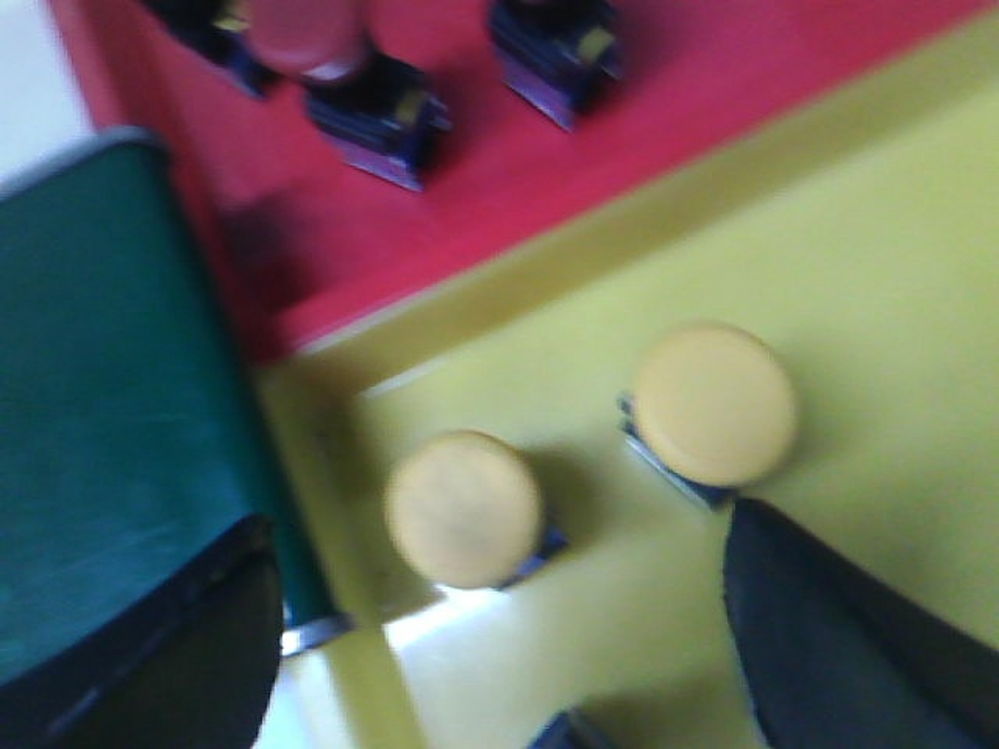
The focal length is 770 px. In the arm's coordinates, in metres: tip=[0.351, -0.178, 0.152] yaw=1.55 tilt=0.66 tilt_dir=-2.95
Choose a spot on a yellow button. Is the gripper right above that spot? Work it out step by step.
Yellow button: at (462, 500)
Spot straight below the gripper: (585, 571)
Gap right in the image ≈ -0.023 m
Gap up in the image ≈ 0.017 m
Image right, in the arm's axes = (cos(yaw), sin(yaw)) = (cos(1.55), sin(1.55)) = (0.021, 1.000)
Image up, in the arm's axes = (-sin(yaw), cos(yaw)) = (-1.000, 0.021)
Move = gap right × image right + gap up × image up = -0.023 × (0.021, 1.000) + 0.017 × (-1.000, 0.021) = (-0.017, -0.023) m
Goal = tip + move = (0.351, -0.178) + (-0.017, -0.023) = (0.334, -0.201) m
Distance to move = √((-0.017)² + (-0.023)²) = 0.029 m
Lined up (within 0.02 m)? 0.029 ≥ 0.02, so no
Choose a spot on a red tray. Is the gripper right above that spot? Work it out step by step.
Red tray: at (317, 242)
Spot straight below the gripper: (585, 571)
Gap right in the image ≈ -0.095 m
Gap up in the image ≈ 0.123 m
Image right, in the arm's axes = (cos(yaw), sin(yaw)) = (cos(1.55), sin(1.55)) = (0.021, 1.000)
Image up, in the arm's axes = (-sin(yaw), cos(yaw)) = (-1.000, 0.021)
Move = gap right × image right + gap up × image up = -0.095 × (0.021, 1.000) + 0.123 × (-1.000, 0.021) = (-0.125, -0.092) m
Goal = tip + move = (0.351, -0.178) + (-0.125, -0.092) = (0.226, -0.270) m
Distance to move = √((-0.125)² + (-0.092)²) = 0.155 m
Lined up (within 0.02 m)? 0.155 ≥ 0.02, so no
